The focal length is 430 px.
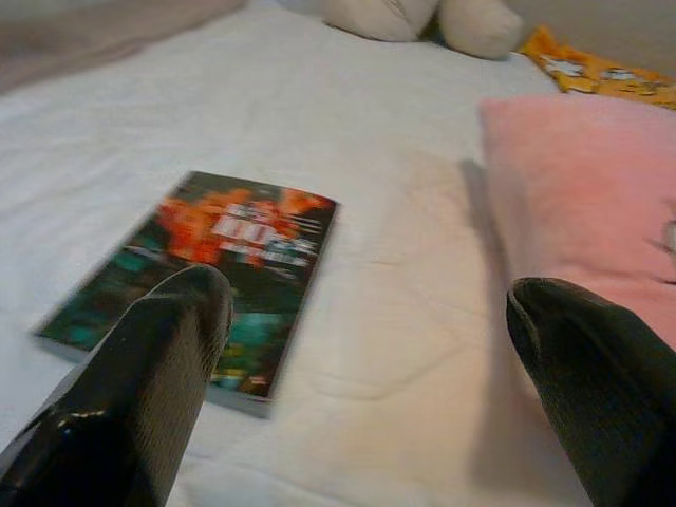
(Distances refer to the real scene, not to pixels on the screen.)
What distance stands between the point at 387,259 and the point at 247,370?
0.156 metres

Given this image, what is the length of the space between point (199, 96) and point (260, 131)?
118mm

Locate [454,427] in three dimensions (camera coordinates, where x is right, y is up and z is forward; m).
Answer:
(0.071, -0.106, 0.259)

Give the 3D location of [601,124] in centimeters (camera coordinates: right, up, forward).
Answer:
(20.3, 9.8, 33.0)

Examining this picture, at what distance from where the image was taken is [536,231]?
272 millimetres

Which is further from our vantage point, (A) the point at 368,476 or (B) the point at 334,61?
(B) the point at 334,61

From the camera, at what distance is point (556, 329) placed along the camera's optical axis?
82mm

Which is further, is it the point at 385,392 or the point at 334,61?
the point at 334,61

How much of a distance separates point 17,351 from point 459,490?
259 millimetres

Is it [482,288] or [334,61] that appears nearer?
[482,288]

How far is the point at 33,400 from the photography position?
226 millimetres

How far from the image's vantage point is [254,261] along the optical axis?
0.308 m

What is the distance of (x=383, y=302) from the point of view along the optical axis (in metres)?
0.319

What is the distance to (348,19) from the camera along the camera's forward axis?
986mm

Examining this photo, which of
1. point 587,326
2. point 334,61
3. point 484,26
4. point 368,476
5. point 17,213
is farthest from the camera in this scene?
point 484,26

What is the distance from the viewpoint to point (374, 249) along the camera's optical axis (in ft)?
1.193

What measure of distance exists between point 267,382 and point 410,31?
1014mm

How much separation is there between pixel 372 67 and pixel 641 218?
0.652 m

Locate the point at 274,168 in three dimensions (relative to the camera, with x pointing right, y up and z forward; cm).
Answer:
(-6.5, 8.5, 44.1)

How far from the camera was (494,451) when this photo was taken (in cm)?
25.4

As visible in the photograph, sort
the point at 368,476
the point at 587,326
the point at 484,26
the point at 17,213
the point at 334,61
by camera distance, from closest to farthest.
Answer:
1. the point at 587,326
2. the point at 368,476
3. the point at 17,213
4. the point at 334,61
5. the point at 484,26

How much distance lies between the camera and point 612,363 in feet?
0.220

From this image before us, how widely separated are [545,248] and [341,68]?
2.035ft
